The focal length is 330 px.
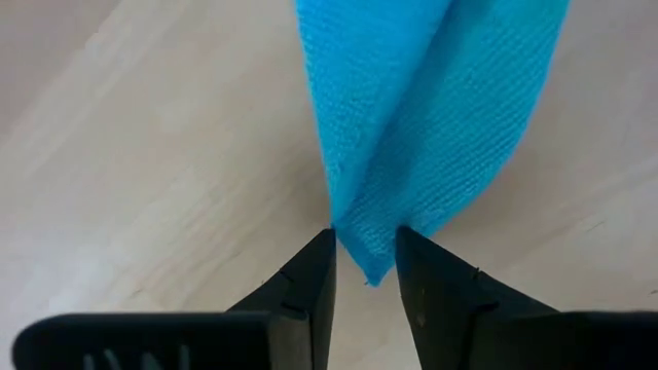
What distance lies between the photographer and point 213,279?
4.52 inches

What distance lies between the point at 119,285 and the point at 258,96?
0.085m

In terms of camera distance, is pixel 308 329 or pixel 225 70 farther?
pixel 225 70

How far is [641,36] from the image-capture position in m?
0.087

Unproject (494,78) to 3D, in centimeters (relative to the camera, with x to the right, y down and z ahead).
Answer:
(4.5, -3.1, 9.2)

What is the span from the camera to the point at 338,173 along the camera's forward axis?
102 mm

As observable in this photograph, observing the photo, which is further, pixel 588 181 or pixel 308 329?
pixel 588 181

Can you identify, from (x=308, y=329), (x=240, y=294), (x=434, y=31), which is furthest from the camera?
(x=240, y=294)

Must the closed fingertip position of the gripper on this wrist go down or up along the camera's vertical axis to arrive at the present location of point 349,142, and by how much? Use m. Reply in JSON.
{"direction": "up", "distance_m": 0.033}

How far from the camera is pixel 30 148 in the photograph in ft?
0.346

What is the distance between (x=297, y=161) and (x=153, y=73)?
49 mm

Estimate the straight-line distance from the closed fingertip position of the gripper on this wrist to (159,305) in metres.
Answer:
0.077

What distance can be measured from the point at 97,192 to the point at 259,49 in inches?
2.81

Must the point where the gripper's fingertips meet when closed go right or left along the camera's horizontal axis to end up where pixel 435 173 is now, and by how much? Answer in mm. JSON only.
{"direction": "right", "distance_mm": 21}

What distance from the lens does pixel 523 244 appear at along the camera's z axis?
10.5 centimetres

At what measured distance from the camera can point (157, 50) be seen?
0.312 feet

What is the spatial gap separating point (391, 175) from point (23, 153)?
0.387 ft

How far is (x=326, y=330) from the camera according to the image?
87mm

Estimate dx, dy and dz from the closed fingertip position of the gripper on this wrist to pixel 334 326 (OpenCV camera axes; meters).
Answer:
(-0.009, 0.030, 0.008)

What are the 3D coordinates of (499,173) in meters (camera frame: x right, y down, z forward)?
(0.050, -0.005, 0.099)

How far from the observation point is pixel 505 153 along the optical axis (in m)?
0.098

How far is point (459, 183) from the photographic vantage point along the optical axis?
10.1cm

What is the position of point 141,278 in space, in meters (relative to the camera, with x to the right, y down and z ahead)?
(-0.067, 0.032, 0.117)

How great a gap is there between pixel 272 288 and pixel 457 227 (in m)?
0.064

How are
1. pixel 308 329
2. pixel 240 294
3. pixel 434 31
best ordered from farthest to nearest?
pixel 240 294
pixel 434 31
pixel 308 329

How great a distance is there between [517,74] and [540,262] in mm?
60

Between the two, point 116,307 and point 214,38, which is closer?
point 214,38
